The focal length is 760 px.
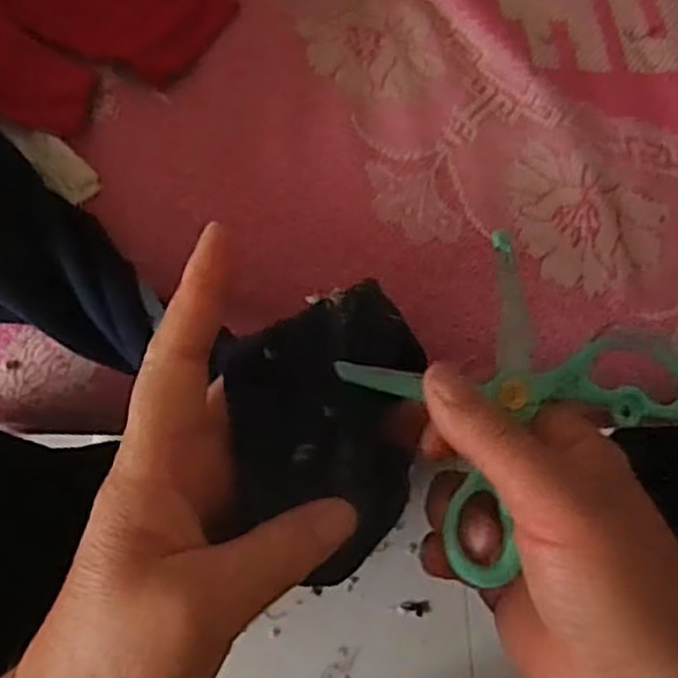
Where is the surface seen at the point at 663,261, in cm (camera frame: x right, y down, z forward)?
(19.4, -4.6, 44.3)

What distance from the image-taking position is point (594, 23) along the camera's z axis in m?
0.482

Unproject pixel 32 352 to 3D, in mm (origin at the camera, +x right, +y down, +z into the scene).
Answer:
(-186, 8, 471)

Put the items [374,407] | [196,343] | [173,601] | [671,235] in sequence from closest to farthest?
[173,601] → [196,343] → [374,407] → [671,235]

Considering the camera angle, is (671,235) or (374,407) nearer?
(374,407)

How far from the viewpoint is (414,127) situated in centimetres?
47.4

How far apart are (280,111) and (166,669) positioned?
35.3cm

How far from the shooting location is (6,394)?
0.484 meters

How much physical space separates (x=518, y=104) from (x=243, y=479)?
322 mm

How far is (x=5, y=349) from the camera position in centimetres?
46.9

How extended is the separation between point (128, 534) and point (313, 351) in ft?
0.275

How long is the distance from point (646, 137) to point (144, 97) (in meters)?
0.315

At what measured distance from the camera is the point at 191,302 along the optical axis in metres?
0.250

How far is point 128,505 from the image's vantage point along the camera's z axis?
23.3 centimetres

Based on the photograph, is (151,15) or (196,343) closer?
(196,343)

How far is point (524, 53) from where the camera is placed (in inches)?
18.74

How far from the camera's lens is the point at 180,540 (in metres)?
0.234

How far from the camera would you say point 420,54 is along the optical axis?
1.608 feet

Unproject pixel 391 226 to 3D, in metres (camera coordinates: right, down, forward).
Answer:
(0.032, -0.069, 0.461)

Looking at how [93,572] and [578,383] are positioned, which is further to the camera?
[578,383]

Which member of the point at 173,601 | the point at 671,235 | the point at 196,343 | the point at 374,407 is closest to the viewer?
the point at 173,601

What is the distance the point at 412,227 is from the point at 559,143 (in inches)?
4.13

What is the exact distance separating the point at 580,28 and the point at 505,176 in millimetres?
119
